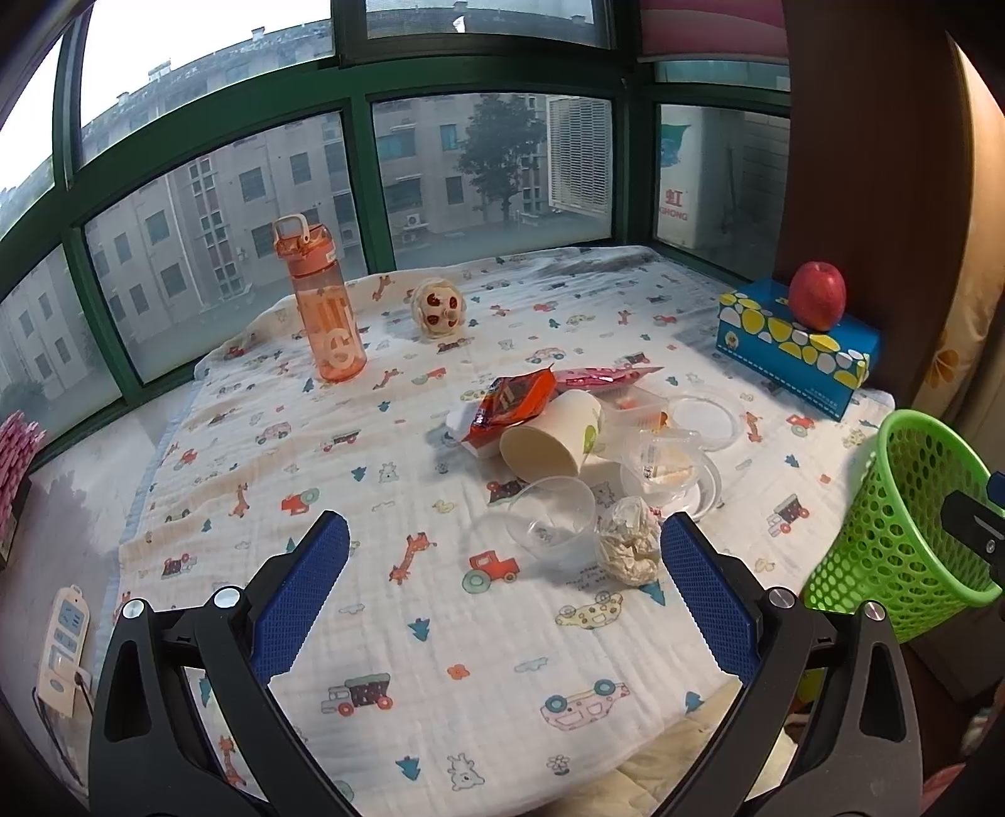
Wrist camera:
In the OpenGL convention, where the camera looks down the negative z axis, which object has the more negative z value, the pink wrapper at column 602, row 376 or the crumpled tissue at column 628, row 547?
A: the pink wrapper
B: the crumpled tissue
A
If I drag the crumpled tissue at column 628, row 547 straight away from the small round toy at column 436, row 308, which way does it move in the image, left or right?
A: right
B: left
A
If this photo were turned upside down, which would then appear lower in it: the orange snack wrapper at column 516, row 402 or the crumpled tissue at column 628, row 547?
A: the orange snack wrapper
B: the crumpled tissue
A
